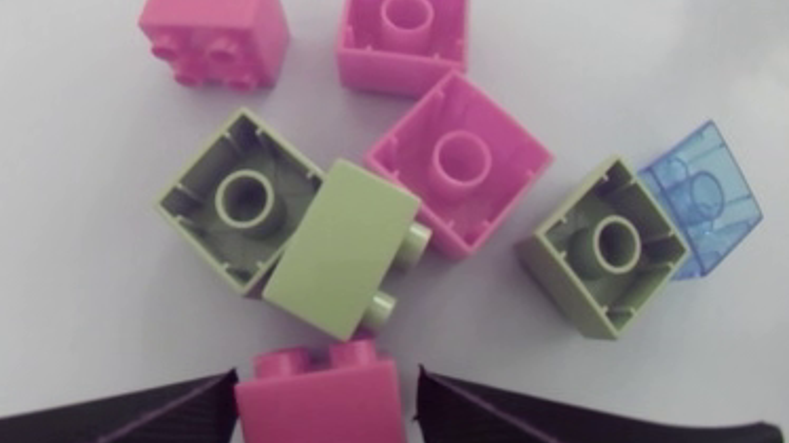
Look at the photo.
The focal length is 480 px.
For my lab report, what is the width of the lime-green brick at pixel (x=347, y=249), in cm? ~1.9 cm
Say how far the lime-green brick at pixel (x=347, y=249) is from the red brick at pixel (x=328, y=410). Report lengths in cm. ~3.2 cm
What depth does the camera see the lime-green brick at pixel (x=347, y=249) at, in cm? ~9.2 cm
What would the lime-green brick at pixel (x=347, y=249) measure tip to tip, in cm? ~3.2 cm
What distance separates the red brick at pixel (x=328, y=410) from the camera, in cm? ~9.2 cm
